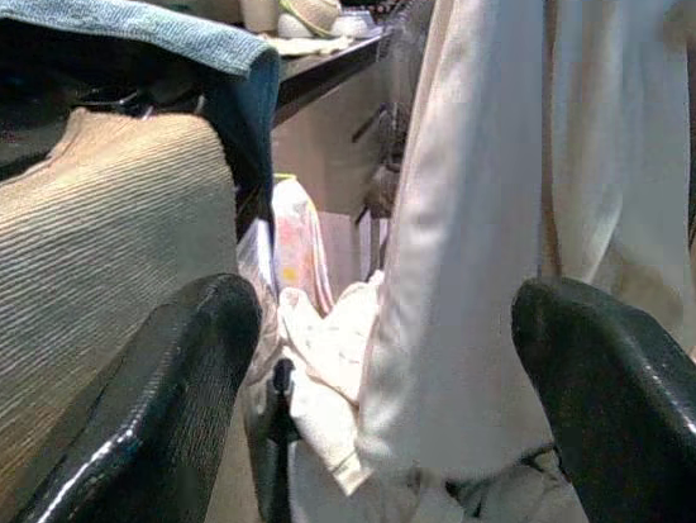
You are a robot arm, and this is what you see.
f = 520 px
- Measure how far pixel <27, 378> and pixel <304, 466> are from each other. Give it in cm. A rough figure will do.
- 25 centimeters
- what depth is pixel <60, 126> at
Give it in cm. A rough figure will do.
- 26 centimeters
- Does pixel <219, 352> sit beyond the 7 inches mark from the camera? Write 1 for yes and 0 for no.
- 0
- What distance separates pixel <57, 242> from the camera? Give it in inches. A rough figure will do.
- 7 inches
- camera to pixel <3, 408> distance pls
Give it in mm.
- 147 millimeters
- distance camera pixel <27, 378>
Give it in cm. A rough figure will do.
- 15 centimeters
